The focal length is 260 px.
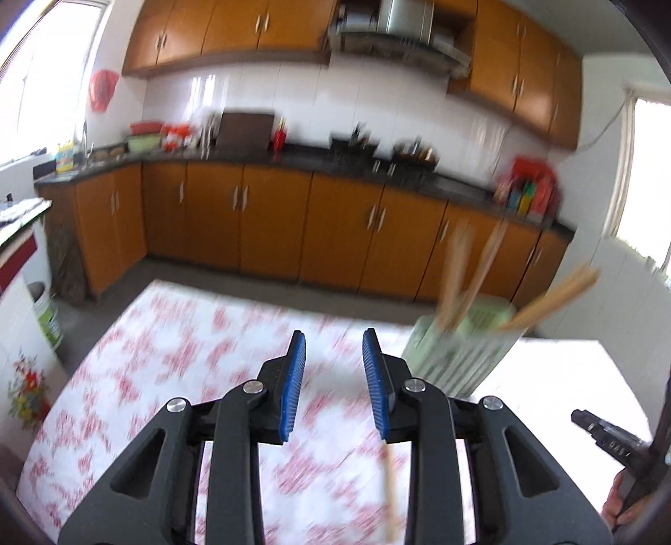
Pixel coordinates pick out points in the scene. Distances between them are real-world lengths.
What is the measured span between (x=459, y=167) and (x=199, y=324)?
6.464ft

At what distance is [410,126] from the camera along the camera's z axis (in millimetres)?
1577

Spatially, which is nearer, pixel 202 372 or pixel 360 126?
pixel 202 372

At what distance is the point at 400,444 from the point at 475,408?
0.244 m

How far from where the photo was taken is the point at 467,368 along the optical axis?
0.265 m

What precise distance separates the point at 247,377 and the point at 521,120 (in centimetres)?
210.4

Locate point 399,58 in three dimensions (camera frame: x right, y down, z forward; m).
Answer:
(0.418, -1.390, 1.217)

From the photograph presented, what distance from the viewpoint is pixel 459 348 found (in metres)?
0.240

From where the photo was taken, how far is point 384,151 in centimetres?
167.6

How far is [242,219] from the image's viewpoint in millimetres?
1378

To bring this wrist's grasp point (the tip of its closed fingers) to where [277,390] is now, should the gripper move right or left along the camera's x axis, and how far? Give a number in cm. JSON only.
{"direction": "left", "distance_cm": 1.9}

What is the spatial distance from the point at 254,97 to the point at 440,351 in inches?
77.70

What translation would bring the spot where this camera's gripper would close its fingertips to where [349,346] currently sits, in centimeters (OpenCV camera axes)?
(2.2, 7.8, 25.5)

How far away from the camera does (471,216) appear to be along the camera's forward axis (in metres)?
1.318

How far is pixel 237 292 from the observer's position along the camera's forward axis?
144.4 cm

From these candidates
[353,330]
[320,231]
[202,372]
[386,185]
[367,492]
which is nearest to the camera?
[367,492]

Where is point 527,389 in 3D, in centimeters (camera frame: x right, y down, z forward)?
(34.9, 21.2, 33.6)

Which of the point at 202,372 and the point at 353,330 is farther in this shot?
the point at 353,330

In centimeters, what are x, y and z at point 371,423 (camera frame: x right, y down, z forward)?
(4.4, 18.4, 27.5)

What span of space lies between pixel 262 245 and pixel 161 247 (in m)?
0.766

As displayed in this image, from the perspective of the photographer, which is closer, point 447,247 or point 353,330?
point 353,330

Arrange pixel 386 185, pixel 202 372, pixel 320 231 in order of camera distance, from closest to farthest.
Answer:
pixel 202 372
pixel 386 185
pixel 320 231

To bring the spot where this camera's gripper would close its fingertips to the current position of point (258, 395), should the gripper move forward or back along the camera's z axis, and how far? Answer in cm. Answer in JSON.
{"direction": "back", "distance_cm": 5.8}

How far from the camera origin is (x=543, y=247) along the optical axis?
1.366 meters

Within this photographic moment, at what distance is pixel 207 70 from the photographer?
1.363 meters

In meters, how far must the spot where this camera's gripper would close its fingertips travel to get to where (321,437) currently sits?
0.193

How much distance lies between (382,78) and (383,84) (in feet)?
0.156
